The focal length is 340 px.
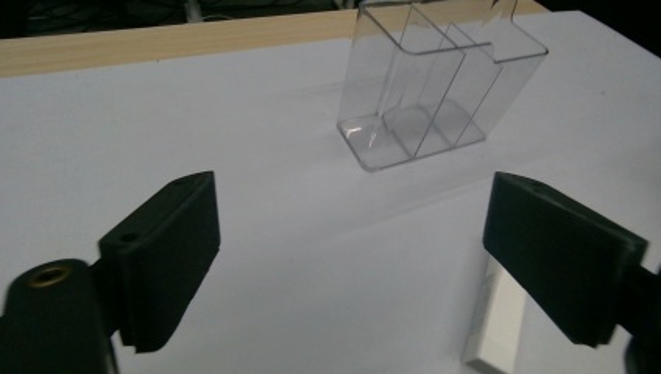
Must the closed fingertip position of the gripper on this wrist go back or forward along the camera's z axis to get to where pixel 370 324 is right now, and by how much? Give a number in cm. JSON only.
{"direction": "forward", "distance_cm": 7.8}

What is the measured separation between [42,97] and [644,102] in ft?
1.920

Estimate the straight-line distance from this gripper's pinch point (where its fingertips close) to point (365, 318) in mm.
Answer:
105

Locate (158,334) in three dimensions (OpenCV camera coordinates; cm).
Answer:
(-3.7, 3.1, 7.1)

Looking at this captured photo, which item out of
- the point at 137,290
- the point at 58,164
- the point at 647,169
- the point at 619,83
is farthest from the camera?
the point at 619,83

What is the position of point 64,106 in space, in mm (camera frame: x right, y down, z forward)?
(-209, -63, 264)

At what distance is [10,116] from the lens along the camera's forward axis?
0.251 meters

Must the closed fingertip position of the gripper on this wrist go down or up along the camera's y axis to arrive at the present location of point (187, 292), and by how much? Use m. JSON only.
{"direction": "down", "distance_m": 0.018}

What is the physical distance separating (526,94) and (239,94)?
0.290 m

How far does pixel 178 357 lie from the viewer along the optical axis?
171 mm

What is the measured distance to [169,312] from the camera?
0.074 meters

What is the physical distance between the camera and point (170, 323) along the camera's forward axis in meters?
0.076

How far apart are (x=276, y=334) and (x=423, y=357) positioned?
0.081 m

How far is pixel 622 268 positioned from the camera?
0.217ft

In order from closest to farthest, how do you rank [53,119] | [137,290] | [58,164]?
1. [137,290]
2. [58,164]
3. [53,119]

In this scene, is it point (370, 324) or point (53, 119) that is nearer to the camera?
point (370, 324)

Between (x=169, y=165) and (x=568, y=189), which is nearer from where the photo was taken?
(x=169, y=165)

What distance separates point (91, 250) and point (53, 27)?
61.91 inches

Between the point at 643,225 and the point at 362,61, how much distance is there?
25.1 cm

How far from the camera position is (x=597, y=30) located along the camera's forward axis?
18.53 inches

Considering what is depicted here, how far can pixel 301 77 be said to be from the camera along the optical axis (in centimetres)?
32.3

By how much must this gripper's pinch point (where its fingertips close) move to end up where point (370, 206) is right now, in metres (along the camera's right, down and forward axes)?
(0.018, 0.006, 0.127)

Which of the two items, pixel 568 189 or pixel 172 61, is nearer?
pixel 568 189

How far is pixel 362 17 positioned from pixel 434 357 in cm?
20.7

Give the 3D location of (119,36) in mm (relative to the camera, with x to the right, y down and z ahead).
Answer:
(-228, -163, 362)

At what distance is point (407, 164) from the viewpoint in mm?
270

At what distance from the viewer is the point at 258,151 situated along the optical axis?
0.259 m
